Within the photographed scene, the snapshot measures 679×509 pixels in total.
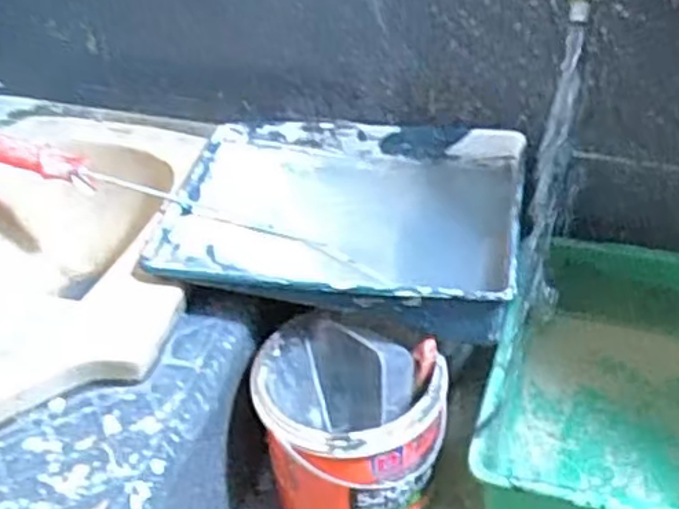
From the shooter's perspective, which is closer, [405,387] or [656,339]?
[405,387]

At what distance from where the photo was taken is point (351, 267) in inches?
32.69

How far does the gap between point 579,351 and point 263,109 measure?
0.498m

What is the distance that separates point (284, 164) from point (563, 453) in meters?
0.460

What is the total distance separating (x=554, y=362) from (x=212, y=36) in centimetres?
57.5

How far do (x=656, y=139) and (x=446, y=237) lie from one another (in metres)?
0.285

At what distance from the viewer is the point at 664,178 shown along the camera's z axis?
970 mm

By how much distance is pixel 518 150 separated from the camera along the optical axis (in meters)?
0.927

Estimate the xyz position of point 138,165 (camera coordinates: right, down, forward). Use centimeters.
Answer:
(-24.0, -10.6, 103.1)

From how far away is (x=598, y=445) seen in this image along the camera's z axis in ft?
3.044

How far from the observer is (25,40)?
114.3 centimetres

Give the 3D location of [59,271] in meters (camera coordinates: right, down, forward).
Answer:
(-0.347, 0.023, 1.072)

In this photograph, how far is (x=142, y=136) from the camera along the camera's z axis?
1.030 m

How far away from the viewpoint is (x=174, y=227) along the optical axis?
87.5 centimetres

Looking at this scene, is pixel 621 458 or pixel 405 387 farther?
pixel 621 458

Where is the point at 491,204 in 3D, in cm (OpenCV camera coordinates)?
(16.7, -5.5, 91.1)

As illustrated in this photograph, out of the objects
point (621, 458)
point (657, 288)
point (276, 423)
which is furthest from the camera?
point (657, 288)

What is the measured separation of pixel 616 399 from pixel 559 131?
0.392 metres

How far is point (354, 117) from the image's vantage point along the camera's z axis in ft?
3.389

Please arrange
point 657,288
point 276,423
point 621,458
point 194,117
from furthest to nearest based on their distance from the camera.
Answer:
point 194,117, point 657,288, point 621,458, point 276,423

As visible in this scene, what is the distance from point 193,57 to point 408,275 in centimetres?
42.7

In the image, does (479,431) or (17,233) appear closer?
(479,431)

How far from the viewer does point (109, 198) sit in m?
1.062
